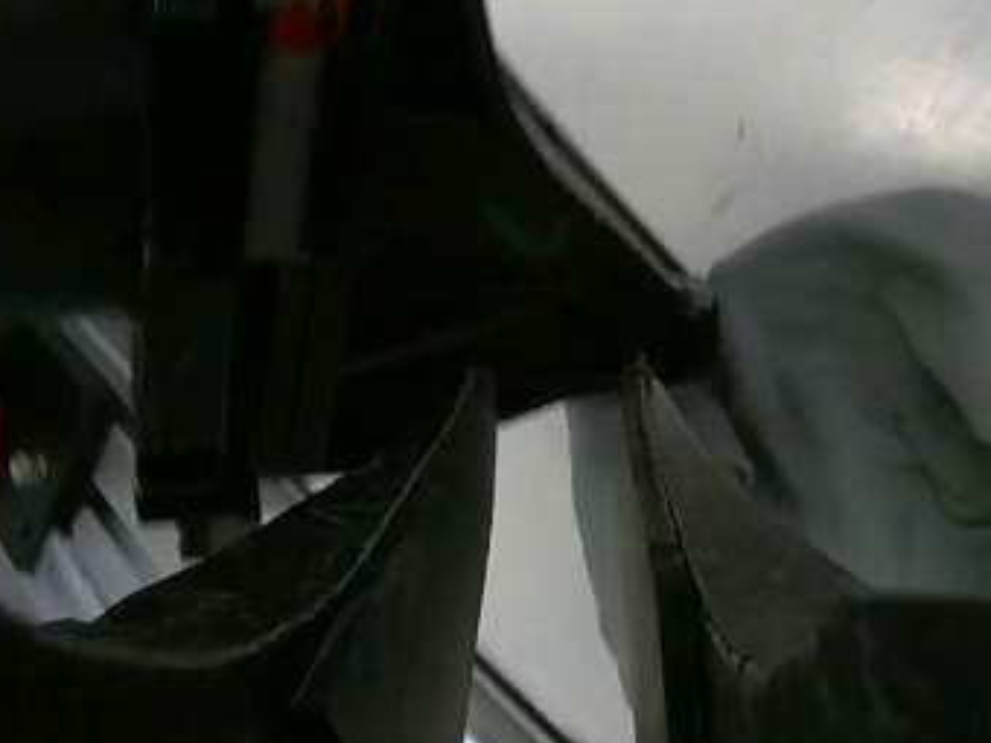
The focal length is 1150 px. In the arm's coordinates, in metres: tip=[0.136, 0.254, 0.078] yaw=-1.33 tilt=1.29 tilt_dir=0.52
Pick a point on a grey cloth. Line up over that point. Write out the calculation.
Grey cloth: at (899, 397)
Spot straight below the gripper: (821, 452)
Offset right in the picture: about 0.013 m
Offset up in the picture: about 0.008 m
Picture right, in the arm's axes = (cos(yaw), sin(yaw)) = (cos(-1.33), sin(-1.33)) = (0.238, -0.971)
Picture up, in the arm's axes = (-sin(yaw), cos(yaw)) = (0.971, 0.238)
Move = offset right * picture right + offset up * picture up = 0.013 * (0.238, -0.971) + 0.008 * (0.971, 0.238) = (0.011, -0.011) m
Goal = tip + move = (0.136, 0.254) + (0.011, -0.011) = (0.147, 0.243) m
Distance to move = sqrt(0.011^2 + (-0.011)^2) = 0.016 m
Lined up before the move (within 0.02 m)? 0.016 < 0.02, so yes
